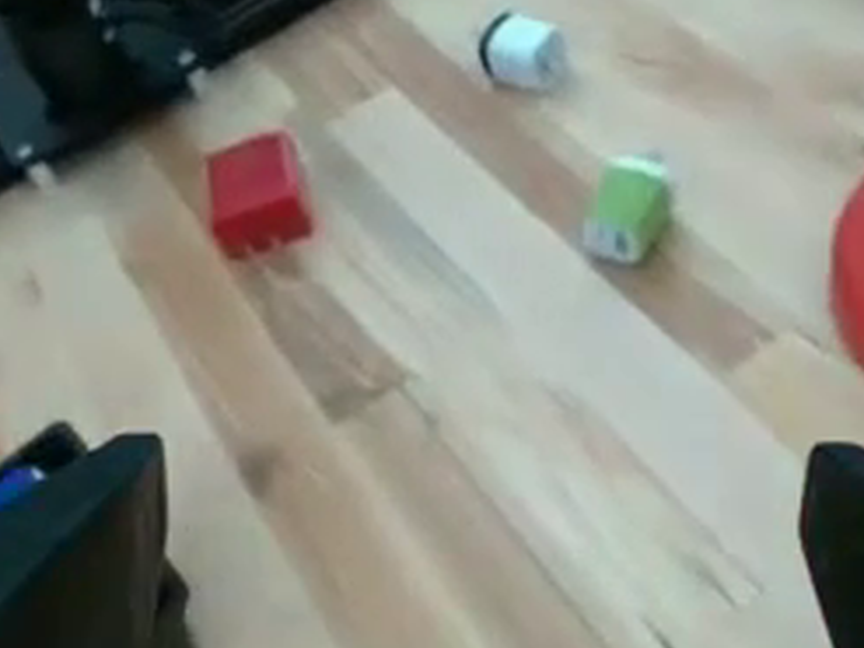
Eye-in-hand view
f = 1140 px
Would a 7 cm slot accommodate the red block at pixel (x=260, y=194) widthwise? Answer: yes
